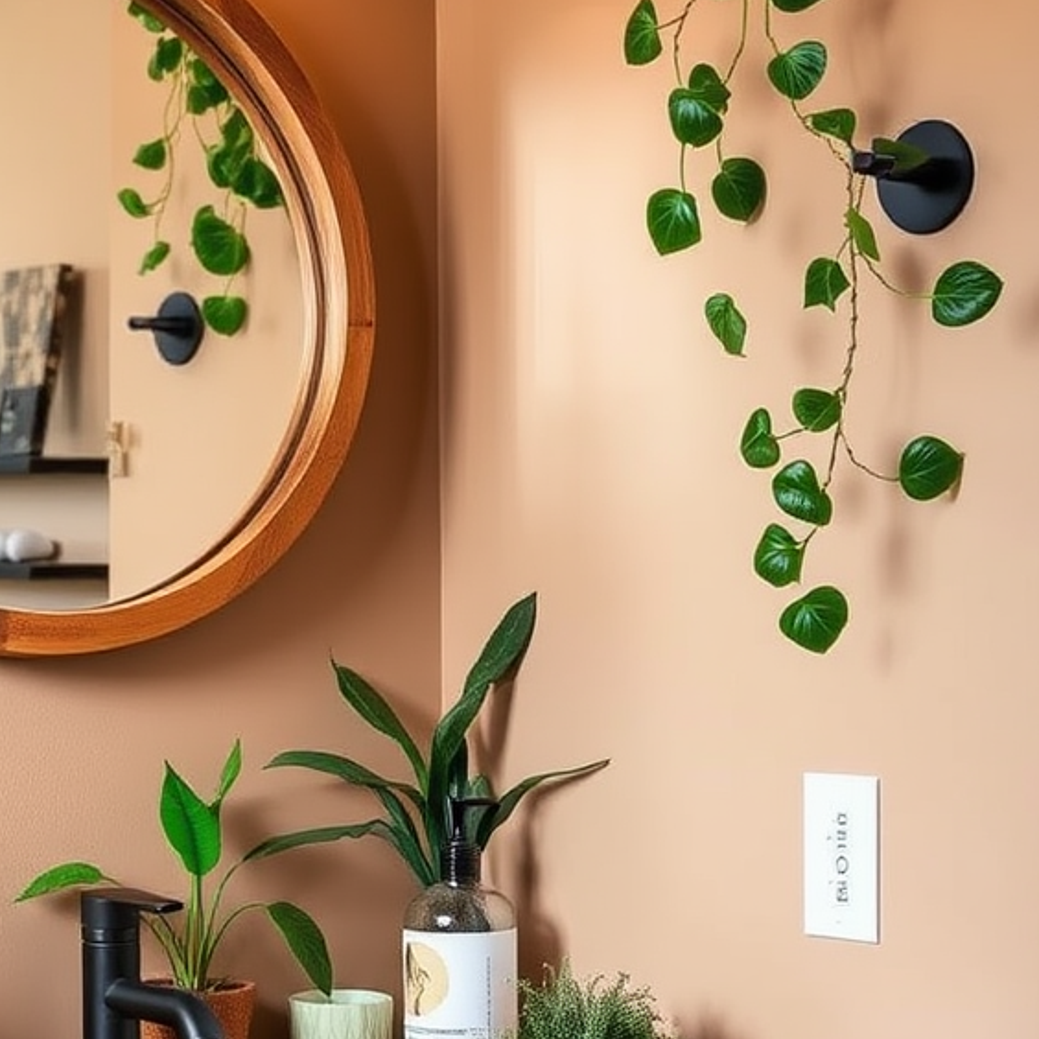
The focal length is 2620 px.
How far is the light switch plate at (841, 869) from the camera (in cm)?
201.4
